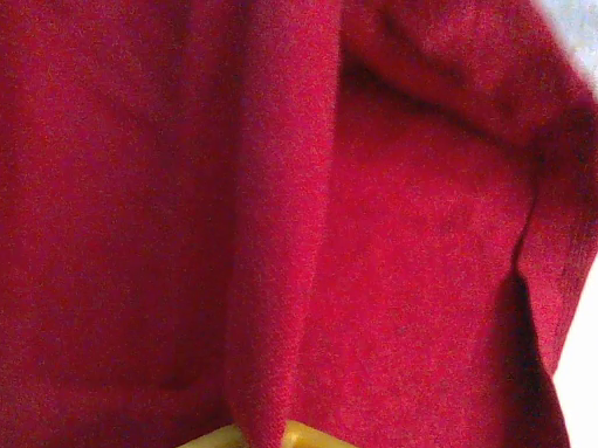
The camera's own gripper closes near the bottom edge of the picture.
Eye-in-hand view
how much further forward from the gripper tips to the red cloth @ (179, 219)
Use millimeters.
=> 97 millimeters.
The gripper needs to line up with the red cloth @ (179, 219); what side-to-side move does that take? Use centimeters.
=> Left by 3.4 centimeters.
